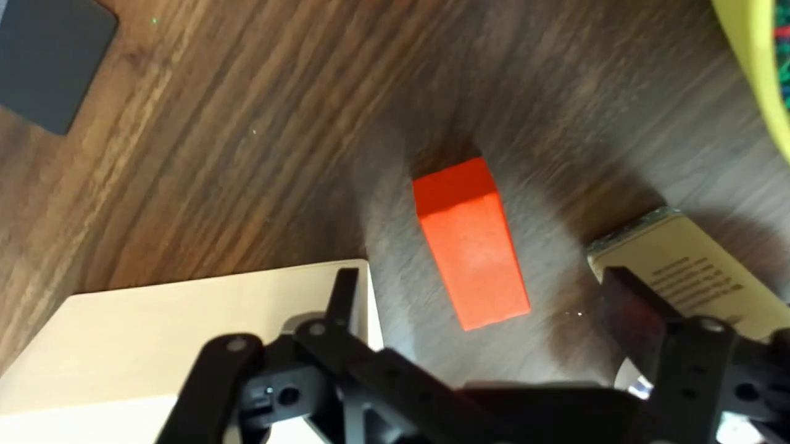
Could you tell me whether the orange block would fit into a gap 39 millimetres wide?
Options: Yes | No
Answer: Yes
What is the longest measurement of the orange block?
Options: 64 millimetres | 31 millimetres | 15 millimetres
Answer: 64 millimetres
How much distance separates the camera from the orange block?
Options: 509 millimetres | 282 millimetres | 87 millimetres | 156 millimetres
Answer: 156 millimetres
